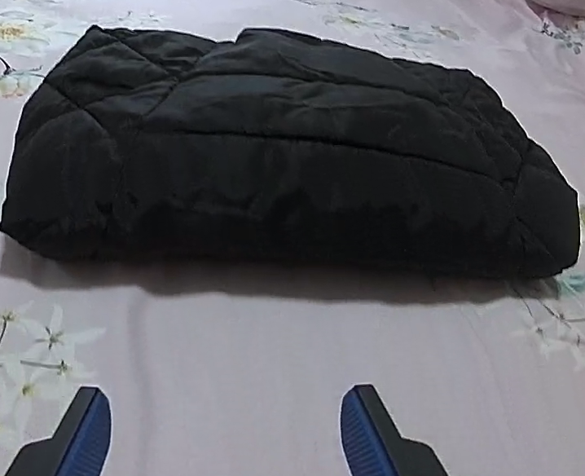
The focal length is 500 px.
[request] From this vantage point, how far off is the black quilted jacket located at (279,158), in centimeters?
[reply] That's 33.8 cm.
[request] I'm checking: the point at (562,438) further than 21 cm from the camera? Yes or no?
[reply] Yes.
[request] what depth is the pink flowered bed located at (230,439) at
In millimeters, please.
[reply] I'd estimate 272 mm.
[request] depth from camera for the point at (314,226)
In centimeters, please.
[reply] It's about 34.5 cm away.
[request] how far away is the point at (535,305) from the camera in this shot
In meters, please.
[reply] Estimated at 0.424 m.
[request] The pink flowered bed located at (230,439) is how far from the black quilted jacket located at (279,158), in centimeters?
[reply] They're about 18.5 cm apart.
